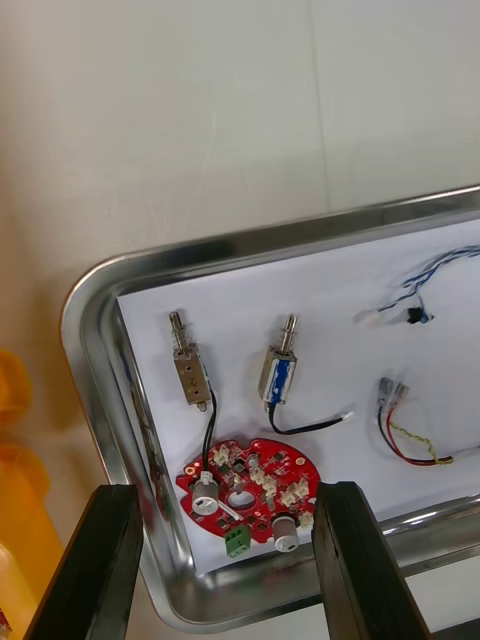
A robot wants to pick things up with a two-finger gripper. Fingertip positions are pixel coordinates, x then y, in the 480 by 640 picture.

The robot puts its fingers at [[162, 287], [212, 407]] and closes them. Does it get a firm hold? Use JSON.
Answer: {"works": true}

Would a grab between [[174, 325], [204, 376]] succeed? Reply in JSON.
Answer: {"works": false, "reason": "too_narrow"}

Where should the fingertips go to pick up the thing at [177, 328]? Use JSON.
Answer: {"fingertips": [[154, 362], [216, 342]]}

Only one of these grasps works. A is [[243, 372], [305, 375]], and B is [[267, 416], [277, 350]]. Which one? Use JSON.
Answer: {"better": "A", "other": "too_narrow"}

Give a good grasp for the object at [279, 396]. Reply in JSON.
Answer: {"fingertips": [[241, 382], [304, 382]]}

